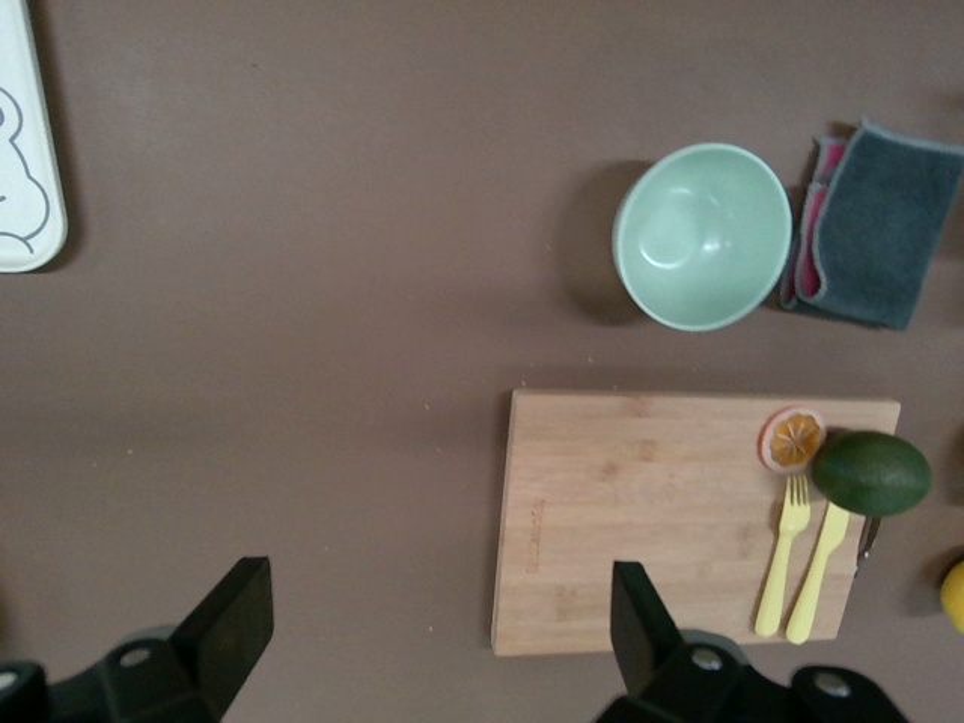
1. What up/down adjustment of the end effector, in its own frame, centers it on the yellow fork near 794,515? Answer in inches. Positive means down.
4.1
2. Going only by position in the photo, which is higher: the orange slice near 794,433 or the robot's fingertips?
the orange slice near 794,433
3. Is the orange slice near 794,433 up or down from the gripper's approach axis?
down
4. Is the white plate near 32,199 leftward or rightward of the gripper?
left
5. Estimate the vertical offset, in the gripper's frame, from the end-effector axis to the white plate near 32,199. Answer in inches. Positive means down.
-5.5
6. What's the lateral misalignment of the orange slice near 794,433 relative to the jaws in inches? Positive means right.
10.4
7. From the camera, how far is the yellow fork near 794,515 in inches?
19.1
